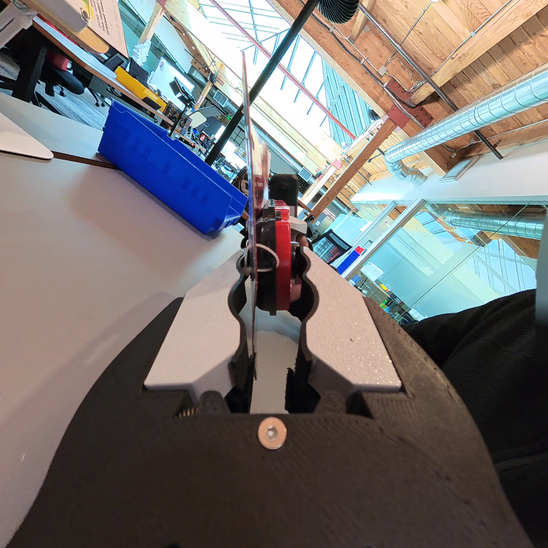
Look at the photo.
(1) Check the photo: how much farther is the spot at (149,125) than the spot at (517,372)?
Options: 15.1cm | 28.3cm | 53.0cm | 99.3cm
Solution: 28.3cm
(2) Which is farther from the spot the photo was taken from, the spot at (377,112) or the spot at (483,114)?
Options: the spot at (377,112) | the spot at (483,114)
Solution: the spot at (377,112)
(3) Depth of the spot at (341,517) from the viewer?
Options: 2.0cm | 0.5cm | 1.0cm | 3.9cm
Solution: 3.9cm
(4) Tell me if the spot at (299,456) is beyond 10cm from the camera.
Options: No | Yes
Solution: No
